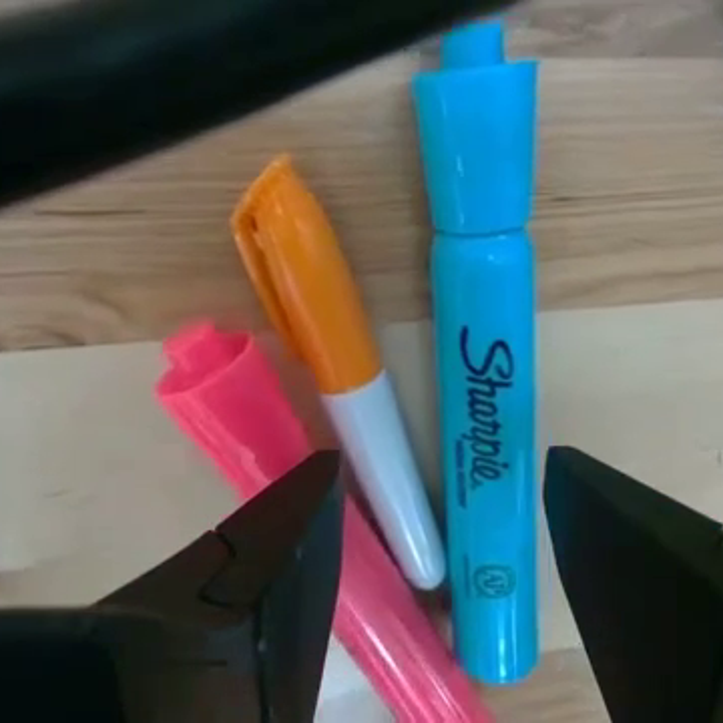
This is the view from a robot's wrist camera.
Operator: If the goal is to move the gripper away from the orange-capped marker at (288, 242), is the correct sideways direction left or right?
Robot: Right
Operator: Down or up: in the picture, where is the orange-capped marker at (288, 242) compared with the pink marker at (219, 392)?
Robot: Up
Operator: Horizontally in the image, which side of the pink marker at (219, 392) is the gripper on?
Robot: Right
